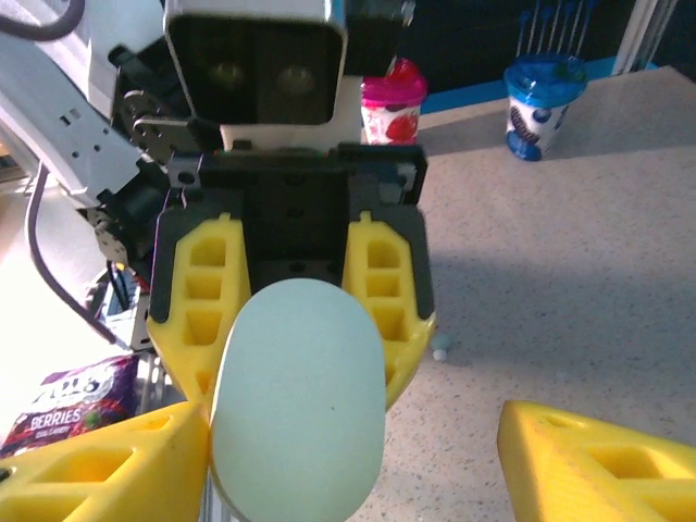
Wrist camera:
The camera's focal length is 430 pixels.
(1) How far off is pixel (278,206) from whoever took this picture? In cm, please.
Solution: 16.1
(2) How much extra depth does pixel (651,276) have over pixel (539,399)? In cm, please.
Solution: 6.6
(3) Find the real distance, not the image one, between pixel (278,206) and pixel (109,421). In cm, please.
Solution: 30.5
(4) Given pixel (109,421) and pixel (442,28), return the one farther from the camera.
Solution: pixel (442,28)
